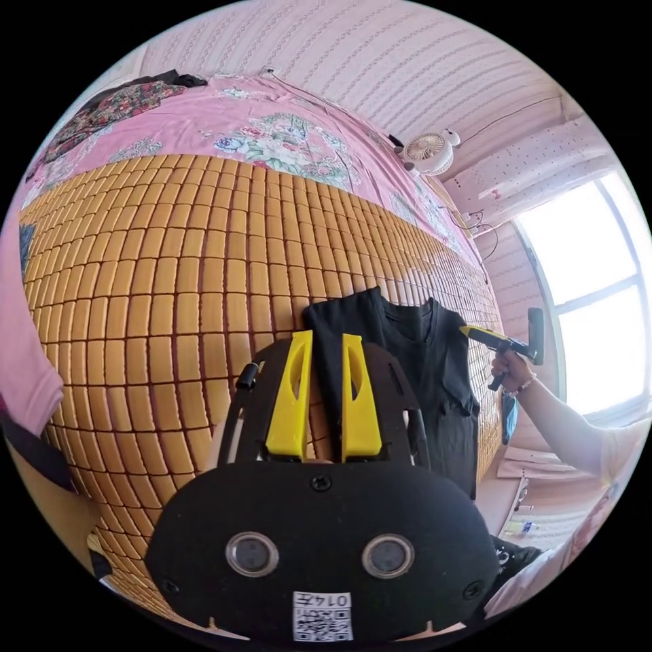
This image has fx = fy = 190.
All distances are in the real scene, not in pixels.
So how far is the point at (284, 162) from the point at (229, 229)? -> 0.194 m
is the point at (413, 266) closer than 0.7 m to the camera
(Y/N) -> Y
Let me know the depth of the point at (259, 216). -> 0.192 m
How far from the camera would you say the point at (241, 197) is? -> 0.185 m
From the viewpoint of this shot, is the point at (229, 229) under 0.07 m away? (Y/N) -> N
How far does the point at (277, 186) sit from the point at (259, 216)? -> 0.075 m
